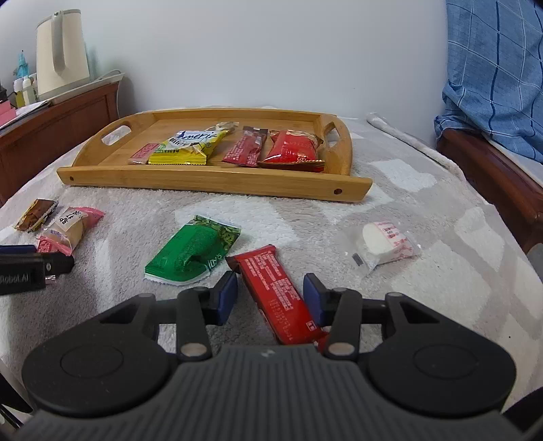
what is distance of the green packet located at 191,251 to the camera Approx. 16.6 cm
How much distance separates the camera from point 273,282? Approx. 15.6 cm
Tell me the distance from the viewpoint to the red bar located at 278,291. Approx. 15.1 cm
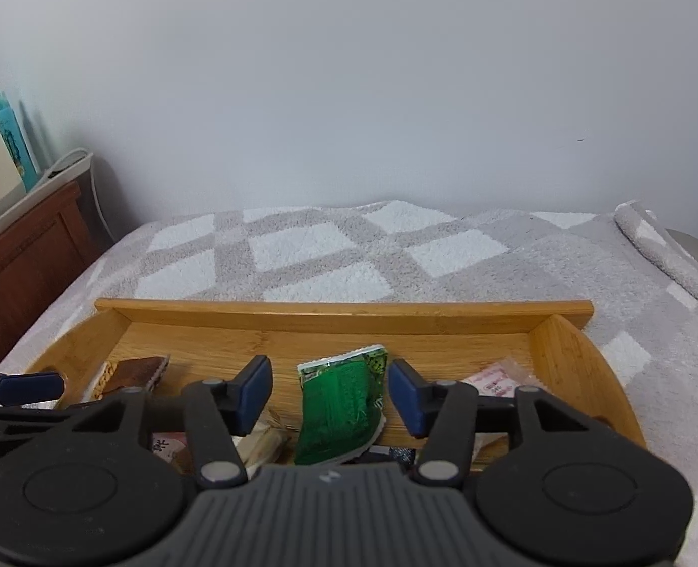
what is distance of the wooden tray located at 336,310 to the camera Approx. 22.9 cm
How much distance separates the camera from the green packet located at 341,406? Approx. 16.9 cm
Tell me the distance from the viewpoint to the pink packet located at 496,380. Approx. 16.7 cm
